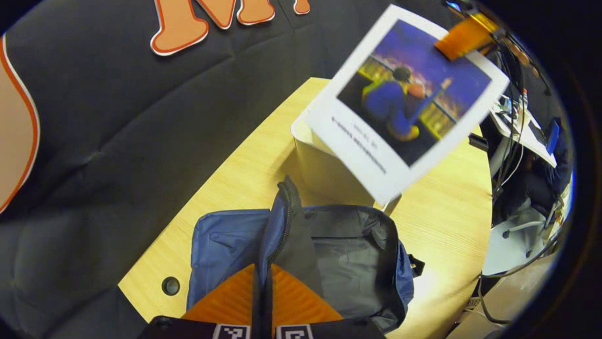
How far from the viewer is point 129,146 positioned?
251 millimetres

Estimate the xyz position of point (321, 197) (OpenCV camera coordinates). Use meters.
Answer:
(0.051, 0.075, 0.503)

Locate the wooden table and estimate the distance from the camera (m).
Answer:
(243, 166), 0.576 m

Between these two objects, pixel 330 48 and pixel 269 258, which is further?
pixel 330 48

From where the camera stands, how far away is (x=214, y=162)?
530 mm

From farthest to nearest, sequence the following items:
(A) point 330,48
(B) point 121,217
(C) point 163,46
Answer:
(A) point 330,48 > (B) point 121,217 > (C) point 163,46

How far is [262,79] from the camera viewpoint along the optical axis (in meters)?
0.540

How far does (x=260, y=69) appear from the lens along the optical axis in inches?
19.92

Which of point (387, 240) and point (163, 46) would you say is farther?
point (387, 240)

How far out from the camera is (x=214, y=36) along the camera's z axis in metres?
0.299

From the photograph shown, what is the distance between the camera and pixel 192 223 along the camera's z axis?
0.462 meters

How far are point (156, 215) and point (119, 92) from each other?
0.334m

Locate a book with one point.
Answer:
(402, 99)

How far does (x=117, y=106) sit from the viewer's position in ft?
0.648

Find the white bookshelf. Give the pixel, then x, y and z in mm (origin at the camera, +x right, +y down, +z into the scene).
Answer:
[323, 173], at (46, 8, 423)

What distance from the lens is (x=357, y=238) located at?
394 millimetres

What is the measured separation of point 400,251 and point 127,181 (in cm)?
53.0

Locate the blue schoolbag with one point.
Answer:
[230, 244]

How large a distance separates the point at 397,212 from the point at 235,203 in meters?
0.397

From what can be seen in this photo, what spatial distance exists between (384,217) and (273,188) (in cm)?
28.4

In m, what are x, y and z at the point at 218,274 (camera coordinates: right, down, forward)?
(-0.132, 0.202, 0.293)
